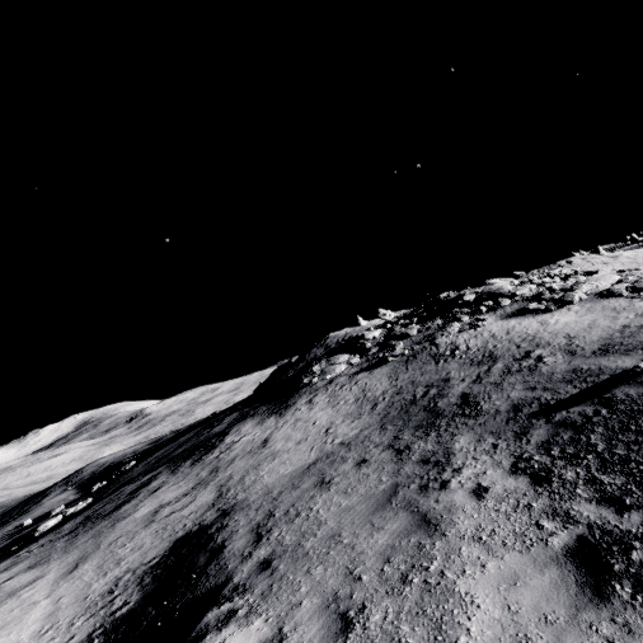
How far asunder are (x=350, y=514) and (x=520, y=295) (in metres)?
18.1

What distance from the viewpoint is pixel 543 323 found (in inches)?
672

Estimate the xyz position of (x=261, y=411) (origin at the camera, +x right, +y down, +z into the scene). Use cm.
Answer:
(-320, 489, 2125)

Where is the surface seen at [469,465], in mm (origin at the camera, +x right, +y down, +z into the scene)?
(3034, 3006, 8134)

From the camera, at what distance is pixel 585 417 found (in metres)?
8.54

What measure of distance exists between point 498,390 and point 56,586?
12960 millimetres

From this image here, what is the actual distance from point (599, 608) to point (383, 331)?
866 inches

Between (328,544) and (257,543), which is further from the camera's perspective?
(257,543)

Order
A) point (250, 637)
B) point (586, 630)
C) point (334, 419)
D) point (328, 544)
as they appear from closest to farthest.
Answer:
1. point (586, 630)
2. point (250, 637)
3. point (328, 544)
4. point (334, 419)

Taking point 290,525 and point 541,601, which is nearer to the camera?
point 541,601

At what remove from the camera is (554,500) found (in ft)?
19.9

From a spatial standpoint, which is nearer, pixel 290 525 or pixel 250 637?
pixel 250 637

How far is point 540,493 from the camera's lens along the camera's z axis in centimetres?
636

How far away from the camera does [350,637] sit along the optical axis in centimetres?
466

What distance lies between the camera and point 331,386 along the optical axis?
65.0ft

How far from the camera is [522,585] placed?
4.53 m

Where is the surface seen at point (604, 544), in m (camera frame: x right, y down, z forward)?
(3.49, 2.78, 4.83)

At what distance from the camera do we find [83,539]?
40.1ft

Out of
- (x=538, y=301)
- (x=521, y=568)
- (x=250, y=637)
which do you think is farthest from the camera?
(x=538, y=301)

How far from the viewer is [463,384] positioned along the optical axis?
1357cm

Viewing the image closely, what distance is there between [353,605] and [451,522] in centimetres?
205

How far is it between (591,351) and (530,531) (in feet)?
29.3

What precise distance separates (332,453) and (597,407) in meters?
7.10
